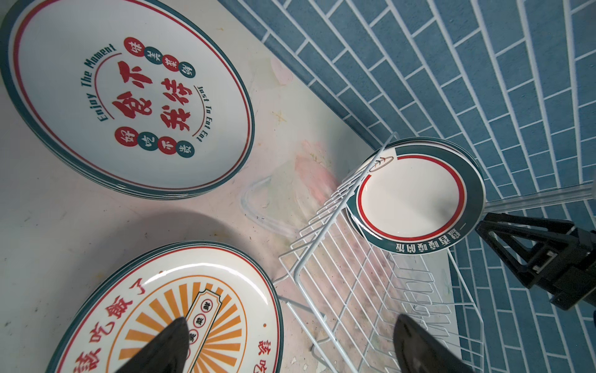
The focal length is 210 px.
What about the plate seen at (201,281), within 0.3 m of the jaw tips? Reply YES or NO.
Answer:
YES
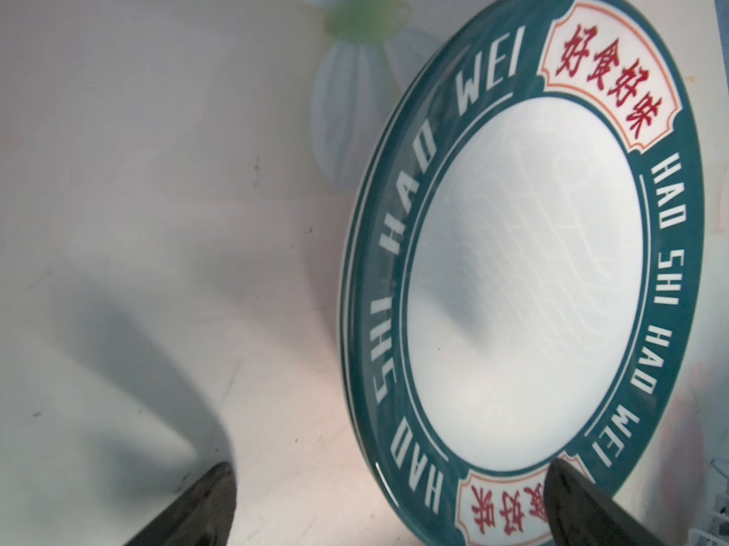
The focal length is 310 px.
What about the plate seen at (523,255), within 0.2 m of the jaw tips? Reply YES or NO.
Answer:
YES
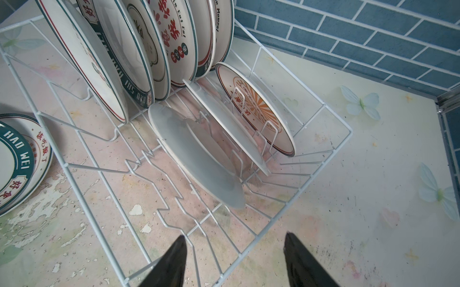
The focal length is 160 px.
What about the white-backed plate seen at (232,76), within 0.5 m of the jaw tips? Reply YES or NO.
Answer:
YES
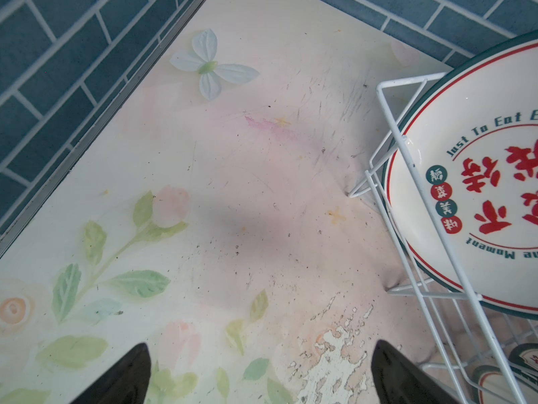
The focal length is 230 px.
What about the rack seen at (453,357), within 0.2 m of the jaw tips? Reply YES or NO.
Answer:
NO
